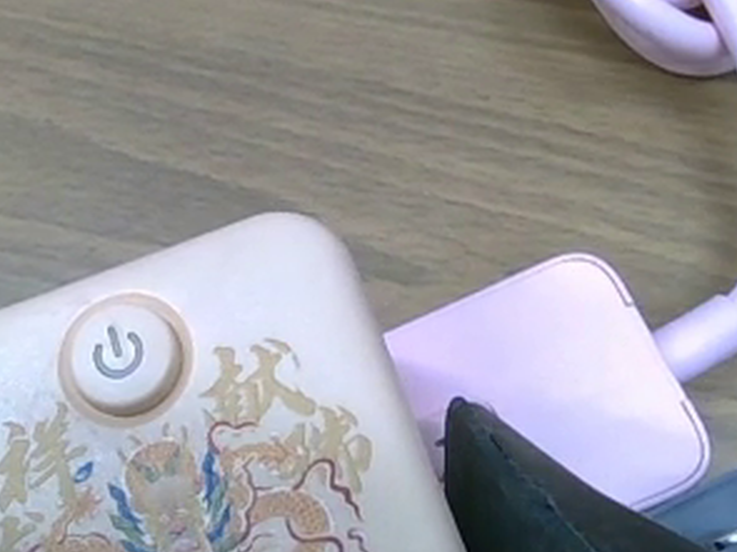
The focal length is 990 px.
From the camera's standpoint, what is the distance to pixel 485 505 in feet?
0.412

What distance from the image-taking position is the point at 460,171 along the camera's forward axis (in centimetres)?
22.2

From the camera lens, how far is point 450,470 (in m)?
0.147

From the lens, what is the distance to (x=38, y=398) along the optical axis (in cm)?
12.0

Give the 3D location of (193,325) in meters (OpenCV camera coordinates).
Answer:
(-0.023, 0.006, 0.125)

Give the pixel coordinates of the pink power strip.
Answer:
(545, 365)

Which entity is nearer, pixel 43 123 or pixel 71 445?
pixel 71 445

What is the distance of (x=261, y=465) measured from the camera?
12.0 centimetres

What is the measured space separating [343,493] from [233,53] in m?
0.144

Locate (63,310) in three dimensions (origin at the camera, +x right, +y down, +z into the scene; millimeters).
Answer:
(-40, 4, 125)

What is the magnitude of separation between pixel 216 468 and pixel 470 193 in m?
0.116

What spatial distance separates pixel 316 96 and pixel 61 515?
5.43 inches

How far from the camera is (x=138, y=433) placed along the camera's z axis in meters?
0.119

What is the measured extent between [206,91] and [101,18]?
0.115ft

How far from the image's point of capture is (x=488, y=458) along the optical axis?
127 millimetres

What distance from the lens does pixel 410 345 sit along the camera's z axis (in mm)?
185
